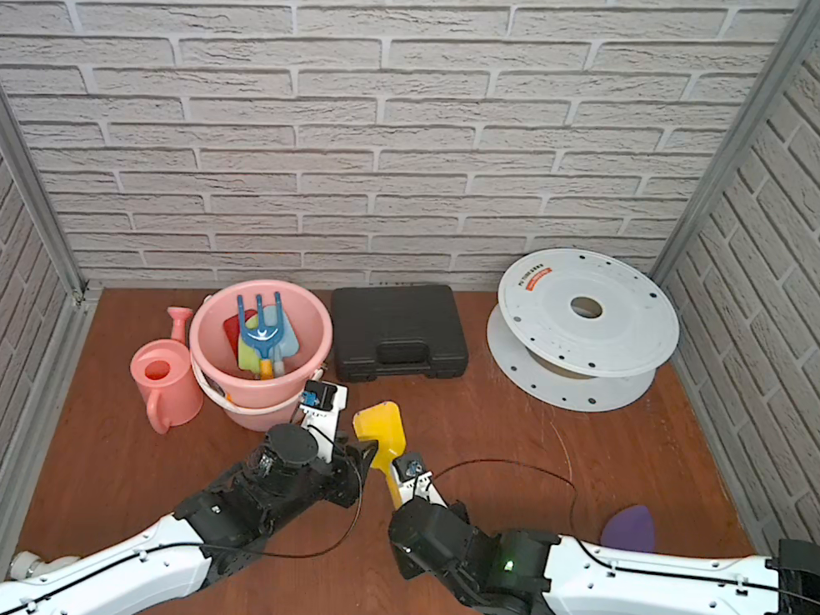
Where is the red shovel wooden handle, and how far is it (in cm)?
(232, 335), 100.0 cm
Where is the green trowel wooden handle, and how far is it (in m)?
(248, 357), 1.000 m
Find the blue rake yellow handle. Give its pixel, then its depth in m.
(264, 344), 0.991 m
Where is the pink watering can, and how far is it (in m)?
(174, 395), 0.945 m
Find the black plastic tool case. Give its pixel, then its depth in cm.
(418, 330), 109.9 cm
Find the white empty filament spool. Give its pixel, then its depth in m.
(586, 331), 1.038 m
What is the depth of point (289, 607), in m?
0.843
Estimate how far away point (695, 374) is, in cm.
114.0
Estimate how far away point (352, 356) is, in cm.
104.6
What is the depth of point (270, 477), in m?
0.580
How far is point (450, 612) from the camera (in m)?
0.839
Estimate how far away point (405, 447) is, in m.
0.836
